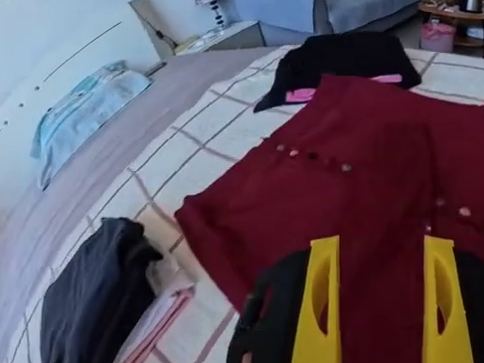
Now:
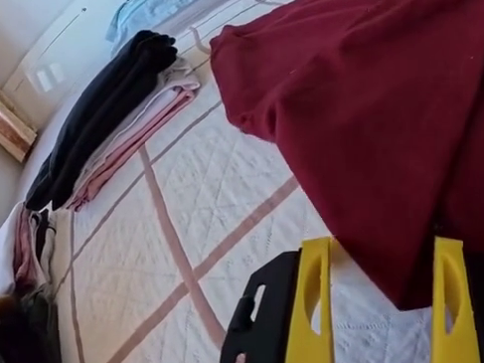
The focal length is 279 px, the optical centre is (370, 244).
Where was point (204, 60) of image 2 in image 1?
[176, 238]
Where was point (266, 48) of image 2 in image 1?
[254, 246]
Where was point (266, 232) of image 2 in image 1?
out of view
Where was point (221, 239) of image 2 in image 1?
out of view
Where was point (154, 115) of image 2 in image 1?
[159, 321]
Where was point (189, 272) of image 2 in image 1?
out of view
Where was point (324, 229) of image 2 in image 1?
out of view
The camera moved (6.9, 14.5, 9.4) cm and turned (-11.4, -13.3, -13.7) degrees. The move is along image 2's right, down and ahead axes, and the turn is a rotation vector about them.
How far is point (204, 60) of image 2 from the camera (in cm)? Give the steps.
Match in image 1: (176, 238)
Lens distortion: too large to triangulate
Estimated depth ≈ 35.6 cm
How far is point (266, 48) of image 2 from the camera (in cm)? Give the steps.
Match in image 1: (254, 246)
Lens distortion: too large to triangulate
Estimated depth ≈ 28.3 cm
